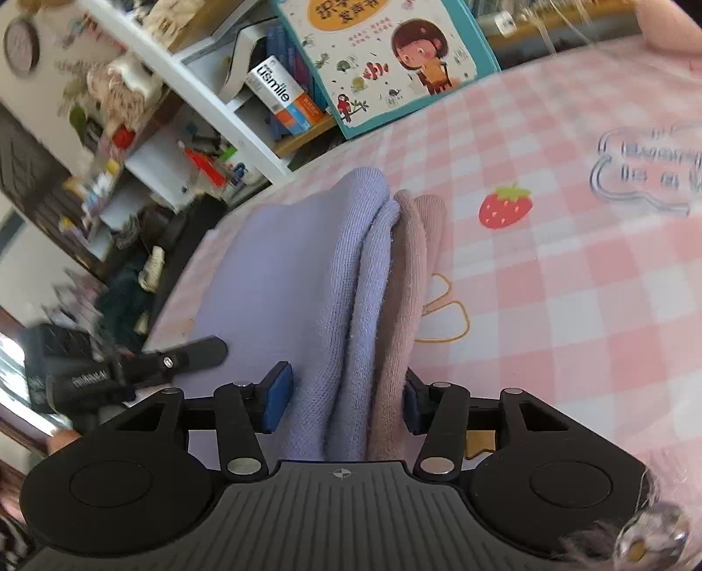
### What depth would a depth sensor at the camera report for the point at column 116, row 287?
62.5 cm.

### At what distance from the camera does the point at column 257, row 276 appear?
19.8 cm.

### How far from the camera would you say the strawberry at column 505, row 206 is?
19.3 cm.

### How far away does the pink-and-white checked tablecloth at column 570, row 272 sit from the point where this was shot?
13.8 cm.

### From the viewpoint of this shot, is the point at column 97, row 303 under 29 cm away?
Nope.

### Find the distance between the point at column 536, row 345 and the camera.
13.1 cm.

